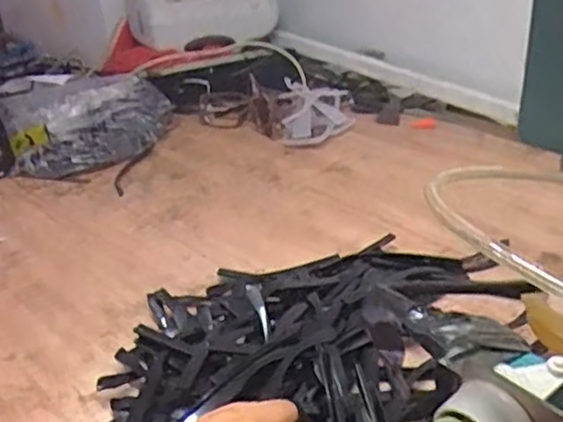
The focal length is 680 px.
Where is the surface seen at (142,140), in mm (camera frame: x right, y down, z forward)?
(-230, -117, 1115)

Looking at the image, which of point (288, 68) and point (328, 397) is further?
point (288, 68)

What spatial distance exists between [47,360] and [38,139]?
504 mm

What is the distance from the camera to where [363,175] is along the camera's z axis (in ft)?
3.222

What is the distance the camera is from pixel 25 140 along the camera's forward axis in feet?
3.563

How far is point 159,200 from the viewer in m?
0.959

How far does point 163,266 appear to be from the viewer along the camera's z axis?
0.801 meters

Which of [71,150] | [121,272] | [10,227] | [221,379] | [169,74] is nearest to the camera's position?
[221,379]

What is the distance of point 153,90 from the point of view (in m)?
1.222

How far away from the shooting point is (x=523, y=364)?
199 mm

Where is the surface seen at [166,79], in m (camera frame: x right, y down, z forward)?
(-0.208, -0.239, 1.225)

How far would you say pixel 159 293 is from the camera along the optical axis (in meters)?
0.715

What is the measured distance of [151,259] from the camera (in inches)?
32.30

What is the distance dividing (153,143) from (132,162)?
7.0cm

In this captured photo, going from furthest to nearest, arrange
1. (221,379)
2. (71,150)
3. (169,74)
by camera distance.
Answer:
1. (169,74)
2. (71,150)
3. (221,379)

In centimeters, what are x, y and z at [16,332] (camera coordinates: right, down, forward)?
(-28.3, 12.9, 71.1)

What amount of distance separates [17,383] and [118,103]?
0.653 m

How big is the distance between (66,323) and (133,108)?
0.571 meters

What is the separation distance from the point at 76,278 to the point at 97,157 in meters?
0.312

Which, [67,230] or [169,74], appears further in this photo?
[169,74]

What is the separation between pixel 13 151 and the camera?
1.090 m

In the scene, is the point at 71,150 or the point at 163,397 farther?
the point at 71,150
